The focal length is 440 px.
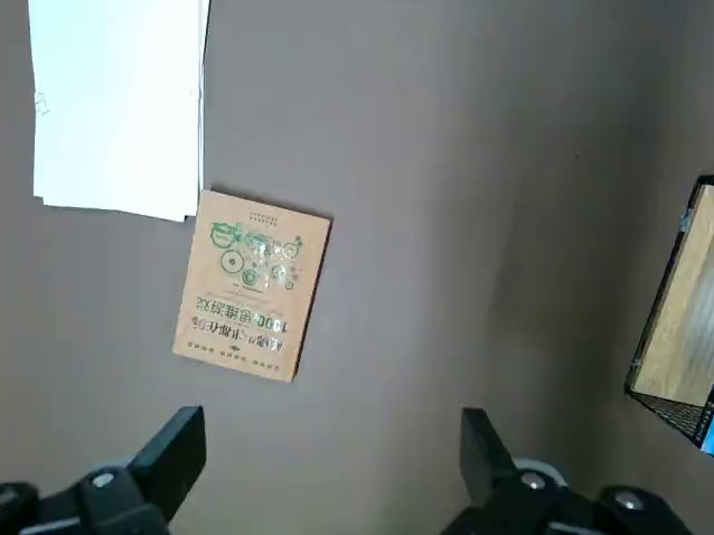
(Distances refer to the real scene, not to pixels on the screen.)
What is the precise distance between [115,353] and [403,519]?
19.06 inches

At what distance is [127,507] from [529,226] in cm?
56.3

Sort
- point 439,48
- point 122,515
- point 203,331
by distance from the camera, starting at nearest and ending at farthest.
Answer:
point 122,515 → point 439,48 → point 203,331

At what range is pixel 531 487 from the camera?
0.302 ft

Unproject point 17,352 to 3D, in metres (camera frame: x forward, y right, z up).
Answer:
(0.624, -0.492, -0.122)

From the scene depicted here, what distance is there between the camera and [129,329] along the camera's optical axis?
24.00 inches

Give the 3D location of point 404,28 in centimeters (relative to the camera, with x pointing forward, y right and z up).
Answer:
(53.7, 5.9, 29.5)

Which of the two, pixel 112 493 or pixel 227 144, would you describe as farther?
pixel 227 144

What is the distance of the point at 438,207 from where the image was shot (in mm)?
567

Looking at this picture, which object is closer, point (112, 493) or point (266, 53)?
point (112, 493)

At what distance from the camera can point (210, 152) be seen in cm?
56.9

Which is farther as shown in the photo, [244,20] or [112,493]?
[244,20]

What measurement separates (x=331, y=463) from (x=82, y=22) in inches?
26.67

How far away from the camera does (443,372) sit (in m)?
0.60

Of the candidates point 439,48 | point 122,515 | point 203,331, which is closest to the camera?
point 122,515

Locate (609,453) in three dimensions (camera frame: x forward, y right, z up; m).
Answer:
(0.607, 0.359, -0.265)

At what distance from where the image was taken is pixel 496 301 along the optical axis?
58.2 cm

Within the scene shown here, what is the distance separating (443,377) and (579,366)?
18.6 cm

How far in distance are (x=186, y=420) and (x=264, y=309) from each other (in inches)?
18.21

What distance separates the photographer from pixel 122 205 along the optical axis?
58.4 cm

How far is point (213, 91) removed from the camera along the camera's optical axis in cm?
55.8

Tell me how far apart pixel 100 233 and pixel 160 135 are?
0.520 feet

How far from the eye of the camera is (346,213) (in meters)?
0.57
